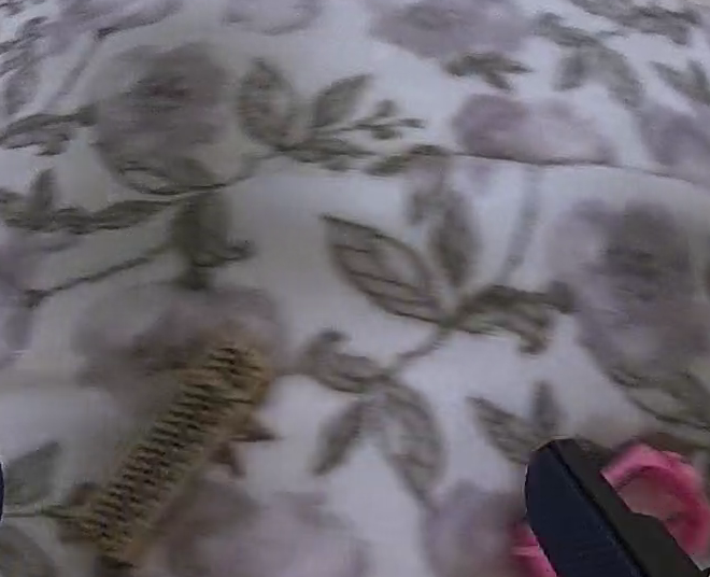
**camera to the surface at (x=570, y=131) distance pls
a. 18.2 inches
b. 10.2 inches
c. 3.2 inches
d. 5.7 inches**
b. 10.2 inches

**Which lies at the greater depth: the surface at (x=176, y=168) or the surface at (x=17, y=350)?
a. the surface at (x=17, y=350)
b. the surface at (x=176, y=168)**
b. the surface at (x=176, y=168)

**In terms of depth, which comes first from the camera: the surface at (x=270, y=33) or the surface at (x=61, y=293)?
a. the surface at (x=270, y=33)
b. the surface at (x=61, y=293)**
b. the surface at (x=61, y=293)

